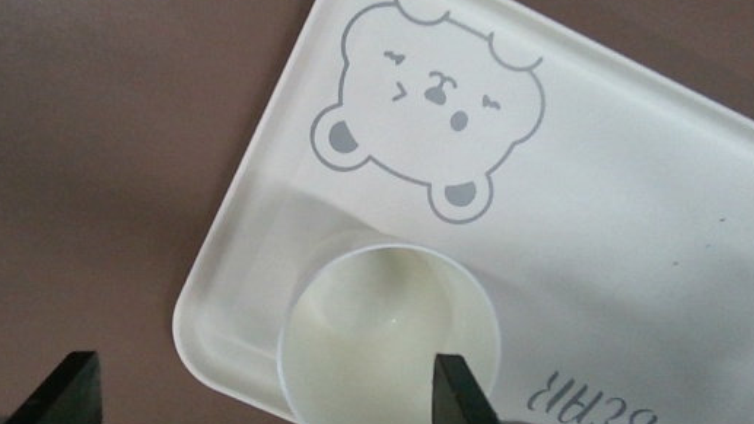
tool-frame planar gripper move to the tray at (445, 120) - 77 mm to the right, then 77 mm up
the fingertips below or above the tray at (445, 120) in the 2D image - below
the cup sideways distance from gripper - 52 mm to the right
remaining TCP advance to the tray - 109 mm
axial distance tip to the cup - 102 mm
